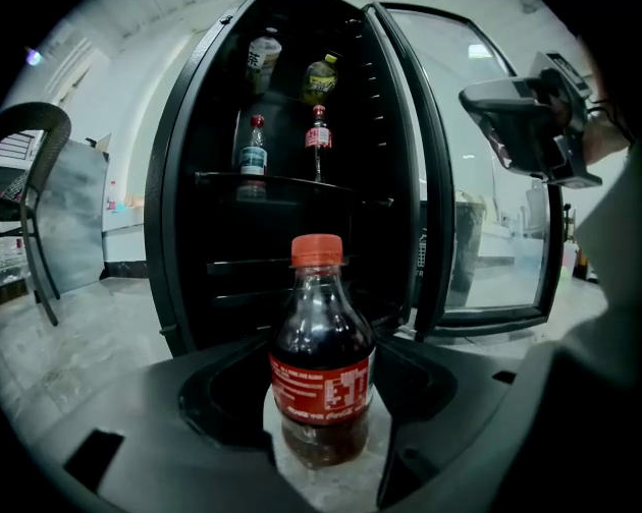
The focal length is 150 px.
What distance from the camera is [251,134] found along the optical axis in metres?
0.287

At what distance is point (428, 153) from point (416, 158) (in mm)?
38

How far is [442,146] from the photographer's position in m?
0.176

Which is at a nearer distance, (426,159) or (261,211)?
(426,159)

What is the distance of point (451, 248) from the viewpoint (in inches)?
7.67

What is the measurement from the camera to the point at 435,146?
0.181 meters

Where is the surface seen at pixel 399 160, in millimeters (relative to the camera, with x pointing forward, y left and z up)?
(245, -149, 182)

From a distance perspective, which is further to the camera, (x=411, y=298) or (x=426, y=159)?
(x=411, y=298)

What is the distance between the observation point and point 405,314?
0.873 feet

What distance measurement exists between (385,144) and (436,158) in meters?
0.121

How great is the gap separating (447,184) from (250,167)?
366 millimetres

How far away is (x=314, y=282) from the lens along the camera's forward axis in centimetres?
10.5

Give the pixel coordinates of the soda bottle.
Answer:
(322, 375)

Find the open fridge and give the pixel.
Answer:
(200,202)

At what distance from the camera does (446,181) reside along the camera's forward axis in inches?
7.20

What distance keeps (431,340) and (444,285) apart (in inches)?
4.25

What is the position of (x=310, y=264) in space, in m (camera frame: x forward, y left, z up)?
(0.105, 0.007, -0.005)

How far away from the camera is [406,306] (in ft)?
0.864

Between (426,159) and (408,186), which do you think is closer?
(426,159)
